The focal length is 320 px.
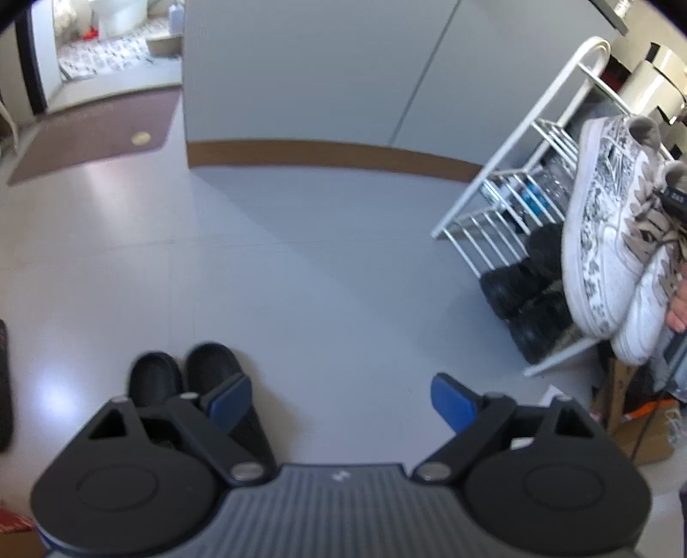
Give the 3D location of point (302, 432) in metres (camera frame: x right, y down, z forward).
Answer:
(-0.063, 0.212, 0.479)

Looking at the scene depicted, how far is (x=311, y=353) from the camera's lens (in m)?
0.54

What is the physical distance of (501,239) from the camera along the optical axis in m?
0.82

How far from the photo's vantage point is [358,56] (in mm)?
486

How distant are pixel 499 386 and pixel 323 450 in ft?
1.32

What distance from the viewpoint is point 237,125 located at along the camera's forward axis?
0.58 meters

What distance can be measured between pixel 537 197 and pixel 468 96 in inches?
15.33

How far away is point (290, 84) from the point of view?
0.52m

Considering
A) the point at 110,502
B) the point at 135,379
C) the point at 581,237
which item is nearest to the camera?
the point at 110,502

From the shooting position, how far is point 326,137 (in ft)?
2.21

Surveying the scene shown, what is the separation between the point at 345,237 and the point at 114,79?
117.5cm

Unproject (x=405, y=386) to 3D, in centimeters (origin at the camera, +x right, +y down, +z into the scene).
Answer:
(11.7, 15.8, 55.9)

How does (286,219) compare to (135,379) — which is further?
(286,219)

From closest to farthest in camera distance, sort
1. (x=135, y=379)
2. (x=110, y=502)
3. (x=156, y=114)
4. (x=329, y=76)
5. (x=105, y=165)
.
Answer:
(x=110, y=502)
(x=135, y=379)
(x=329, y=76)
(x=105, y=165)
(x=156, y=114)

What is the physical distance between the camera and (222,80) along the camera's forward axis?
1.551ft

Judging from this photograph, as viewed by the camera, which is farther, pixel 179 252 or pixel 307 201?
pixel 307 201

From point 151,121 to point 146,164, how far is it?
0.22 m

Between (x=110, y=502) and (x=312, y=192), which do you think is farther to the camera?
(x=312, y=192)

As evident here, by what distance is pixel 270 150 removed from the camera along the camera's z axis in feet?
2.22

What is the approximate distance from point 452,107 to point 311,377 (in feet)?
2.26

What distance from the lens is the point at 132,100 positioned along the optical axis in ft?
2.44

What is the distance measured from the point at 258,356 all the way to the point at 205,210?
34.5cm

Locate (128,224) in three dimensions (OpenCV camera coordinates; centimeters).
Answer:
(-46.0, -16.5, 55.7)
